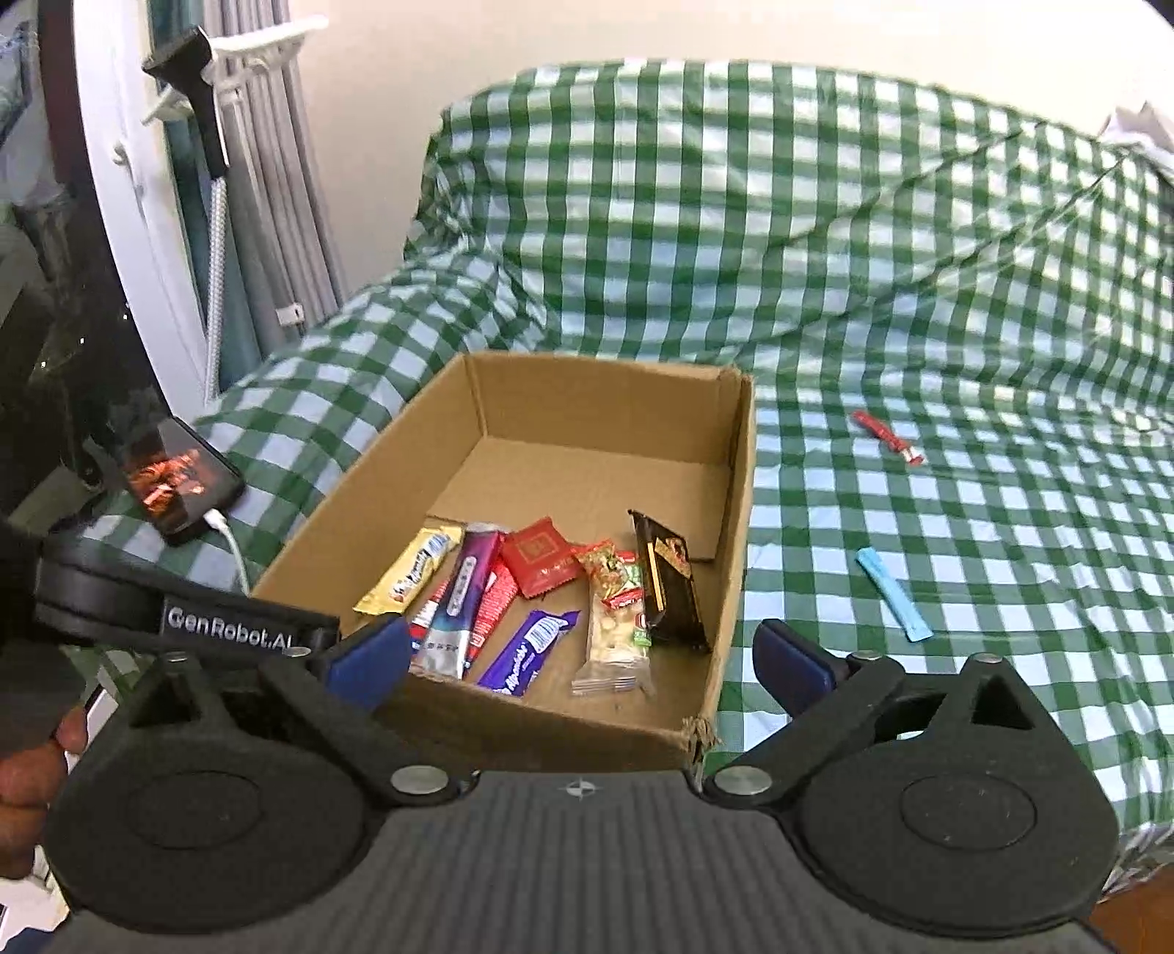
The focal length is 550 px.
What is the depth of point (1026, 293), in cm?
53.4
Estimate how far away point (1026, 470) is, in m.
0.48
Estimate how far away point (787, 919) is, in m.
0.04
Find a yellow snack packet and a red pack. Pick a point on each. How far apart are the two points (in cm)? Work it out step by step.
Yellow snack packet: at (413, 568), depth ≈ 39.7 cm
Red pack: at (540, 558), depth ≈ 41.8 cm
Difference across the image ≈ 9.5 cm
Depth difference = 41.8 - 39.7 = 2.1 cm
Distance = √(difference across the image² + depth difference²) = √(9.5² + 2.1²) = 9.7 cm
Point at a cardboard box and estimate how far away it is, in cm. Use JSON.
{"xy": [511, 439], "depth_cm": 56.7}
